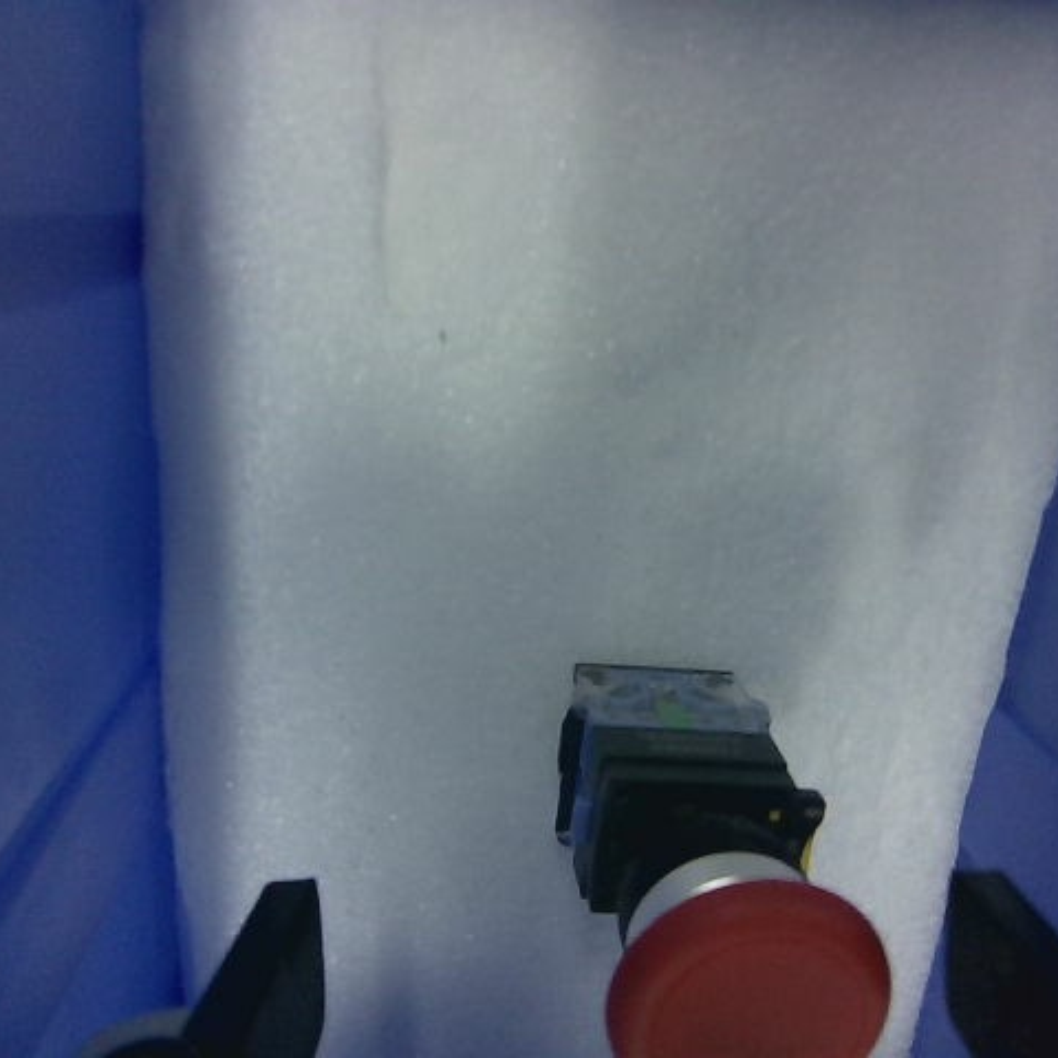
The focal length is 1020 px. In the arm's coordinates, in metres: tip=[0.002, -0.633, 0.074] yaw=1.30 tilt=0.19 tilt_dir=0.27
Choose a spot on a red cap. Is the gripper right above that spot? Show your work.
Red cap: pixel (743, 979)
Going straight down, the gripper lands at: (625, 899)
Offset right in the image: about 0.010 m
Offset up in the image: about 0.009 m, after correcting for the viewing angle (in raw pixels, the point is below the landing spot)
Image right, in the arm's axes = (cos(yaw), sin(yaw)) = (cos(1.30), sin(1.30)) = (0.267, 0.964)
Image up, in the arm's axes = (-sin(yaw), cos(yaw)) = (-0.964, 0.267)
Move = offset right * image right + offset up * image up = 0.010 * (0.267, 0.964) + 0.009 * (-0.964, 0.267) = (-0.006, 0.012) m
Goal = tip + move = (0.002, -0.633) + (-0.006, 0.012) = (-0.004, -0.621) m
Distance to move = sqrt((-0.006)^2 + 0.012^2) = 0.013 m
Lined up (within 0.02 m)? 0.013 < 0.02, so yes
